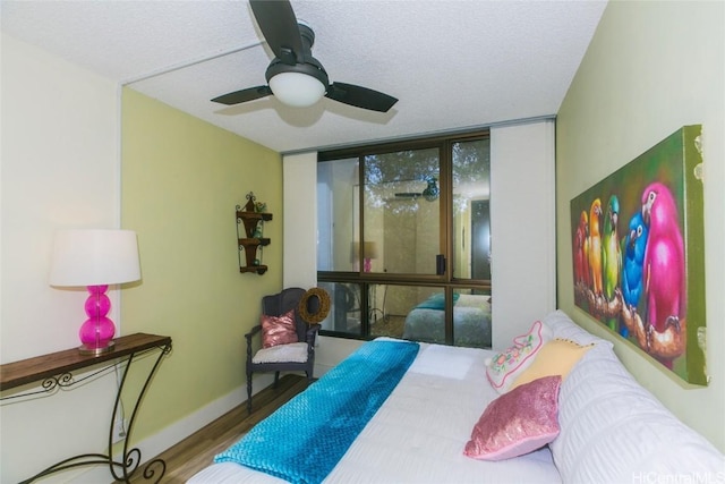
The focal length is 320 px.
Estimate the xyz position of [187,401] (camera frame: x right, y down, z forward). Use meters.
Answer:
(-1.42, 1.30, 2.62)

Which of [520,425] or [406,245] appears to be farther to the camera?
[406,245]

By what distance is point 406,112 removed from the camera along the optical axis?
2.64 metres

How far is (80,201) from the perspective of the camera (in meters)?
1.99

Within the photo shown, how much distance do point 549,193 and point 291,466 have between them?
8.83ft

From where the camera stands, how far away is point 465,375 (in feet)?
6.77

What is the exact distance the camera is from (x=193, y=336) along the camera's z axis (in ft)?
8.84

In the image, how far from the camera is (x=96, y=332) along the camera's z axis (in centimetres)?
188

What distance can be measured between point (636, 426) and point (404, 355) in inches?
61.6

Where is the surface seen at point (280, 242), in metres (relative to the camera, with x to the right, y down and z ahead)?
(-0.95, 0.00, 3.75)

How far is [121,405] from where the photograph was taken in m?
2.19

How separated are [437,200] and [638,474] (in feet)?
8.54

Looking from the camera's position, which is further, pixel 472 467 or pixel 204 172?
pixel 204 172

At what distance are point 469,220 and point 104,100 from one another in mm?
2976

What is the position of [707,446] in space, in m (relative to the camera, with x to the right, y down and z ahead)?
(0.84, 0.50, 0.79)

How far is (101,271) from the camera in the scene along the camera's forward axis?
1.75 metres

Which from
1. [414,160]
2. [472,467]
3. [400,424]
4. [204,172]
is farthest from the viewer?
[414,160]

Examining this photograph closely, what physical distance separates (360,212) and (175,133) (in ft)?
6.04

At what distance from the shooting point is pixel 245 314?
324 cm

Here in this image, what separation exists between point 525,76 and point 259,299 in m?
3.04

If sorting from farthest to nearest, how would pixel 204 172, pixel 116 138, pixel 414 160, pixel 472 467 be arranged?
pixel 414 160
pixel 204 172
pixel 116 138
pixel 472 467

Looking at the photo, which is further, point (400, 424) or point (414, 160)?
point (414, 160)

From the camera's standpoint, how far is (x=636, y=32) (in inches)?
48.2
